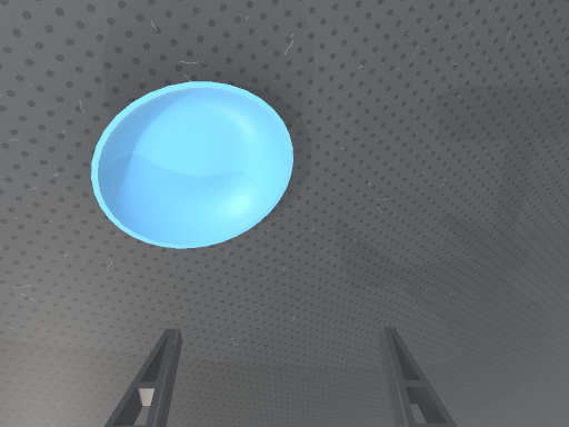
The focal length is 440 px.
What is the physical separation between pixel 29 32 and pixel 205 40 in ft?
0.259

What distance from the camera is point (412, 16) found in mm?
252

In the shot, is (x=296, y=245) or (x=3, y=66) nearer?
(x=3, y=66)

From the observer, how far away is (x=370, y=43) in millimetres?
255

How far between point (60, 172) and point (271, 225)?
14.4 cm

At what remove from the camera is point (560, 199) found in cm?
43.0

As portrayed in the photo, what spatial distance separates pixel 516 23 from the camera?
0.913 ft

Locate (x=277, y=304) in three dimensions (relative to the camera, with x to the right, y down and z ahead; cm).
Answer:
(-0.6, 8.1, 39.1)

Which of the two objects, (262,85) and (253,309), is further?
(253,309)

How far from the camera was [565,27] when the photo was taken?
29.3 cm

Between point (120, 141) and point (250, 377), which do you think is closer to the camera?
point (120, 141)

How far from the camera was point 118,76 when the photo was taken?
0.221 m

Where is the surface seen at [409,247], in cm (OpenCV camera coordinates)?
(11.4, 3.1, 40.0)

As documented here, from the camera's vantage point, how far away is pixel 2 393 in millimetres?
350

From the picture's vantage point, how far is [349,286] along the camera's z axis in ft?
1.344

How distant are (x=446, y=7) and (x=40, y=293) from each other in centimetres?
31.4
